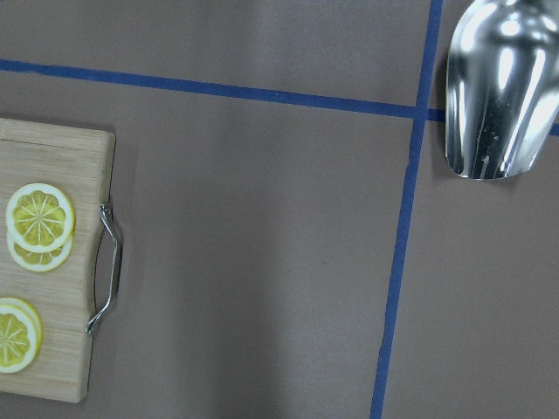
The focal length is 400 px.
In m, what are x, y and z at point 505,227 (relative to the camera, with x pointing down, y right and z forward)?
(0.016, 0.192, 0.345)

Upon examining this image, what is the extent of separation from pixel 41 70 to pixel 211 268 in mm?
235

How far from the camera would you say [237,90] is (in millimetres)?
353

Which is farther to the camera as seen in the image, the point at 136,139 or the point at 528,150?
the point at 136,139

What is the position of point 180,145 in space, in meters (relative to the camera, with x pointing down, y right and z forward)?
(-0.056, -0.089, 0.358)

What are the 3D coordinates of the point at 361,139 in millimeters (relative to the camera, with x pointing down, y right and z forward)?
(-60, 70, 349)

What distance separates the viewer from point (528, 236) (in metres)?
0.344

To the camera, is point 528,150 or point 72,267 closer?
point 528,150

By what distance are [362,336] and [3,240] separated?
12.87 inches

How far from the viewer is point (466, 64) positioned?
0.316 meters

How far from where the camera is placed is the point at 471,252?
1.140 feet

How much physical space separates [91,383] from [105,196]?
173 mm

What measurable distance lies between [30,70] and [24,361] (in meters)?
0.258

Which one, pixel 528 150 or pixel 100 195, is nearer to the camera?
pixel 528 150

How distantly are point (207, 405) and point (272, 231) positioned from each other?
0.169 meters

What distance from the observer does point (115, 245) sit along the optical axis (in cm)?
35.9

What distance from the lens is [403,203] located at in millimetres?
349

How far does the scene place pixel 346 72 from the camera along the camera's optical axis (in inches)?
13.67

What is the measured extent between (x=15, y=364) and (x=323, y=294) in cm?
27.5

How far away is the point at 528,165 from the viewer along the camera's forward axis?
0.326m

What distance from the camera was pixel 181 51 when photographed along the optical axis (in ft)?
1.163
